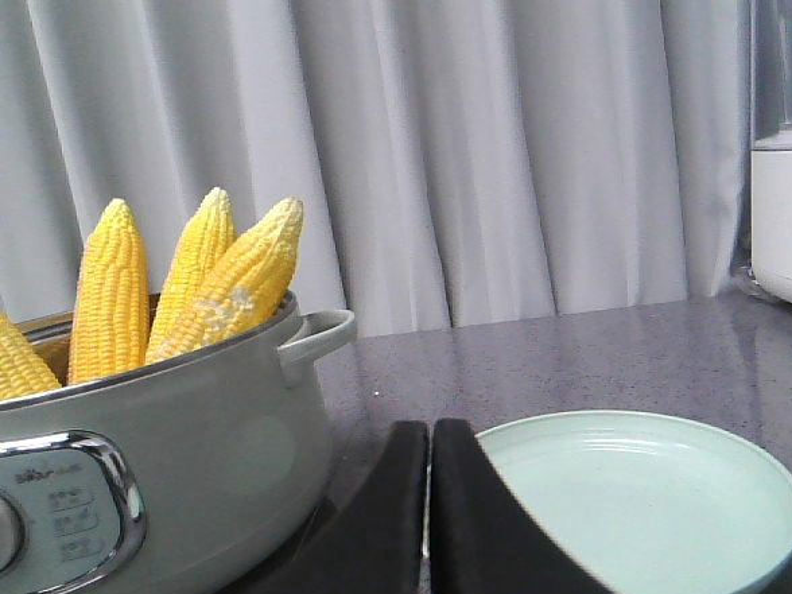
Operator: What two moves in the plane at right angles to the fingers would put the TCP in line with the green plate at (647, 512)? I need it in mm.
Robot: 118 mm right, 166 mm down.
